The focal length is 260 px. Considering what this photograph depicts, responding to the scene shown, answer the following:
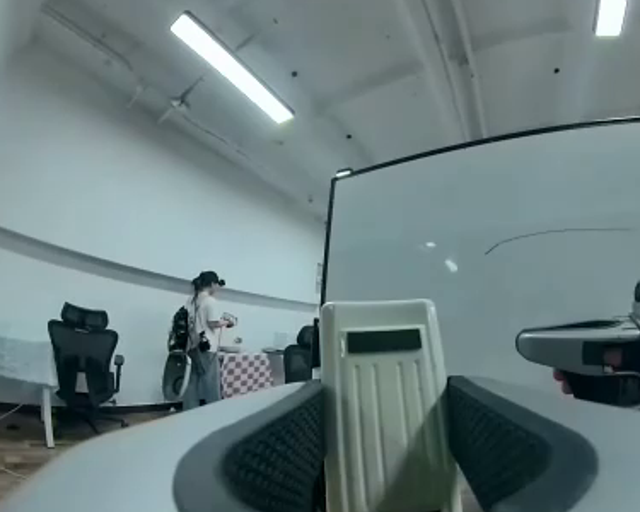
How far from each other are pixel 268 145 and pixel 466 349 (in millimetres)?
3325

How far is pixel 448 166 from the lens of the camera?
31.00 inches

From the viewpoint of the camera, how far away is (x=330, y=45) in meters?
1.99

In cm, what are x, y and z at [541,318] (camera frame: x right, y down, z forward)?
(57.3, 16.9, 50.5)

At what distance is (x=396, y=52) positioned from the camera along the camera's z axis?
194.5 cm

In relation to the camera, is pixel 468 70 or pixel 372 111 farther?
pixel 372 111

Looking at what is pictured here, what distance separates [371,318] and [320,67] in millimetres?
2834

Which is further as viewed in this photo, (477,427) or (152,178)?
(152,178)

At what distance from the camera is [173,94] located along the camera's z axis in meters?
2.35

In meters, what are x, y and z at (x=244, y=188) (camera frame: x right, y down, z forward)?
(-1.067, -0.936, 3.593)

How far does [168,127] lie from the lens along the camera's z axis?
2.70m

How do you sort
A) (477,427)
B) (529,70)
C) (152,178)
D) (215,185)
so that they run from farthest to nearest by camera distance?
(215,185) → (152,178) → (529,70) → (477,427)

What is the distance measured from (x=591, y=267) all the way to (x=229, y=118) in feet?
11.02

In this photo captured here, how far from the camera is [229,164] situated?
338.9 cm

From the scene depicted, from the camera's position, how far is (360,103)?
258.5 cm

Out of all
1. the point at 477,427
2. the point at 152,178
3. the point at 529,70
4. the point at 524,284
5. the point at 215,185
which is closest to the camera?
the point at 477,427

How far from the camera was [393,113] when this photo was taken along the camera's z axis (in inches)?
103.92

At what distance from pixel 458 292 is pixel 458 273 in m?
0.06

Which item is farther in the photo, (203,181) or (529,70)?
(203,181)

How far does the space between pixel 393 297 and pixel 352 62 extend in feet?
7.93

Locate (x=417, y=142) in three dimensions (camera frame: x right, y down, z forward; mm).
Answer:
(1202, -1484, 2978)

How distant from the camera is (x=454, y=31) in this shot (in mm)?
1543

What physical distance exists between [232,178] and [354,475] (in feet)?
12.28
